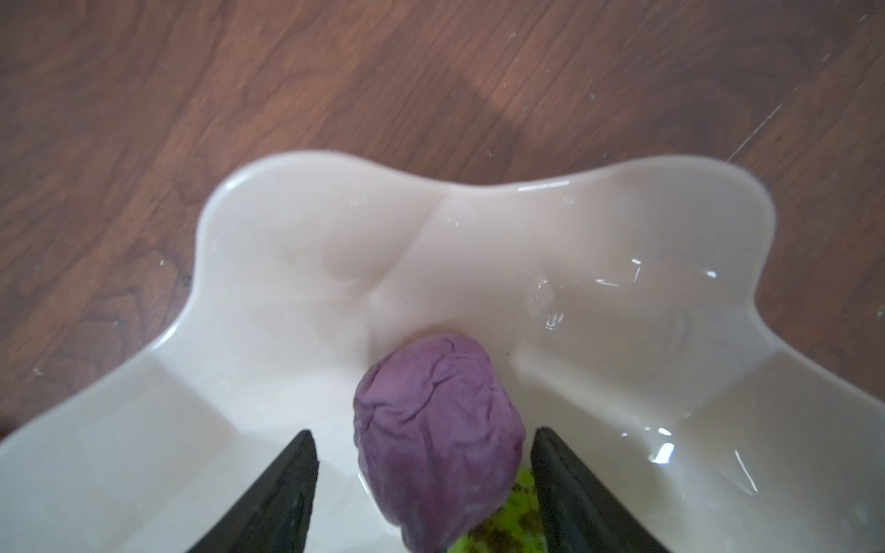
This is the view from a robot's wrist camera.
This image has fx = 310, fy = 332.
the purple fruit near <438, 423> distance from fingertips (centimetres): 1.3
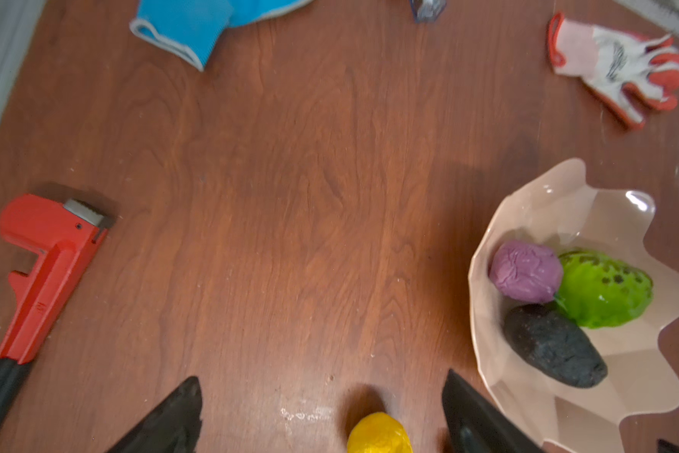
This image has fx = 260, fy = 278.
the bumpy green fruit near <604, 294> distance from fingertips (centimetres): 28.7
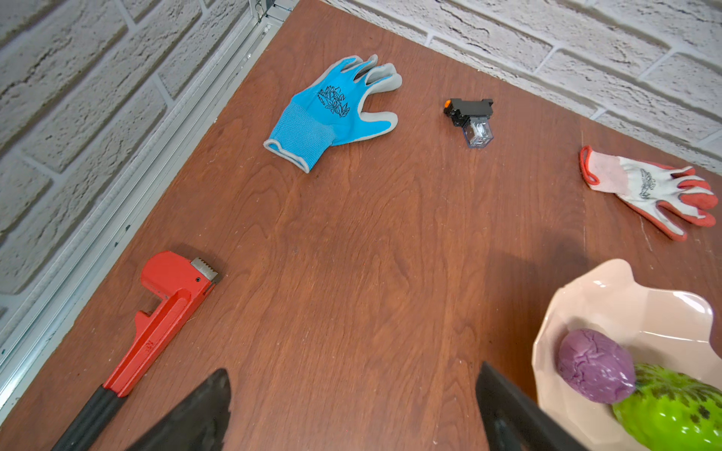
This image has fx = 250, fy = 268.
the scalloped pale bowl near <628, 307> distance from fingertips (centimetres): 37.1
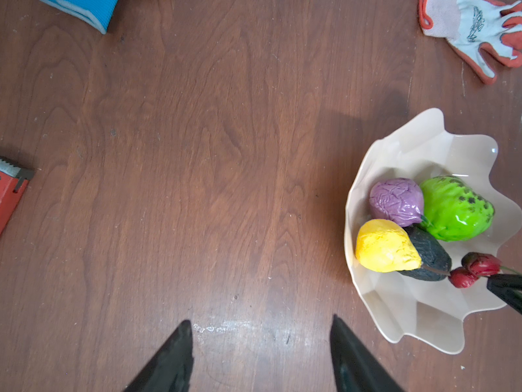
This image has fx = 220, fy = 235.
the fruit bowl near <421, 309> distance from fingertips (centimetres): 27.6
